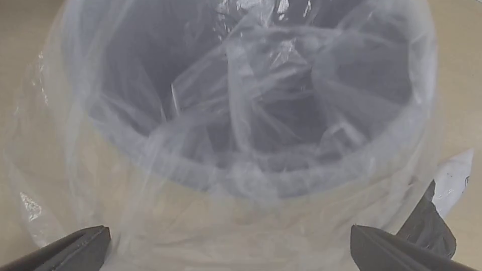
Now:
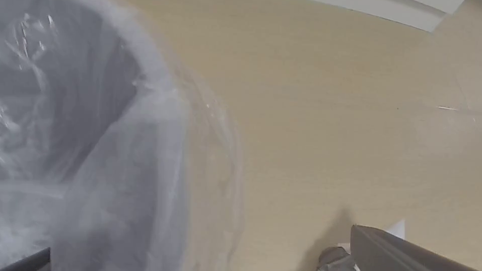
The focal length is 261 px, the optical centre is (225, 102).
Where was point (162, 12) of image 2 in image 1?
out of view
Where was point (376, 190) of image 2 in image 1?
[448, 134]
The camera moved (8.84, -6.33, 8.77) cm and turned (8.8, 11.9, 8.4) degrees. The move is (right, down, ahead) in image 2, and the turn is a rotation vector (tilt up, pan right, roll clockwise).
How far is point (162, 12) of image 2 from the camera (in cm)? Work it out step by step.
Same point in image 1: out of view, so can't triangulate
Estimated depth ≈ 47.4 cm
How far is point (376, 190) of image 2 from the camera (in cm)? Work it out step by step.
Same point in image 1: (448, 134)
Lens distortion: too large to triangulate
Estimated depth ≈ 34.3 cm
